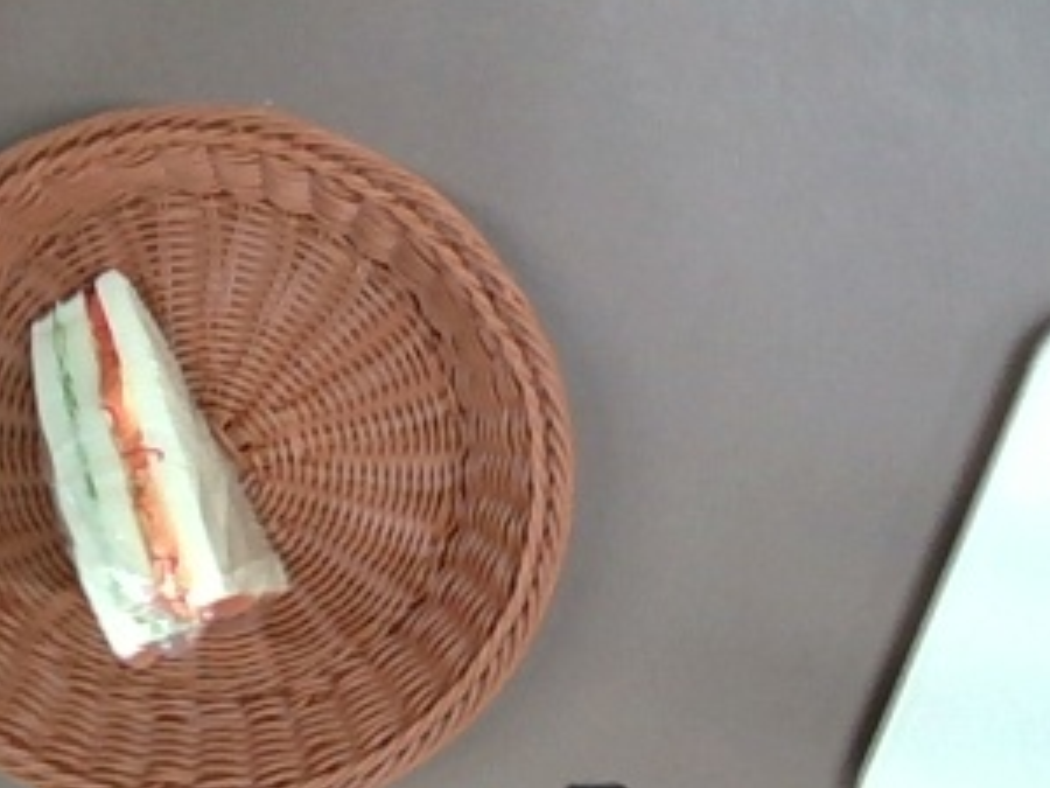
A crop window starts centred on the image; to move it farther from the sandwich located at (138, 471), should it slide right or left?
right
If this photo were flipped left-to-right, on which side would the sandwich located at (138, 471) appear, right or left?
right
